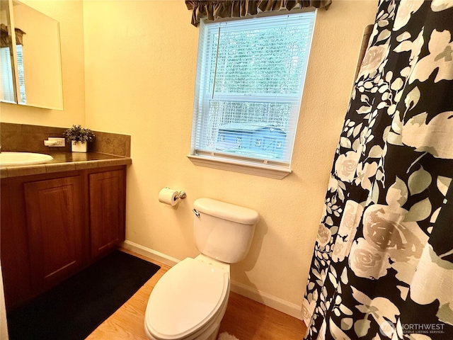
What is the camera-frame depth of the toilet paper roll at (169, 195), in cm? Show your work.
Edge pixels: (158, 194), (178, 201)
Real size across the view ≈ 15.8 cm
Apparent size = √((178 - 158)² + (201 - 194)²) = 21 px
Focal length ≈ 180 px
Distance from the camera = focal length × real size / apparent size = 180 × 15.8 / 21 = 135.4 cm
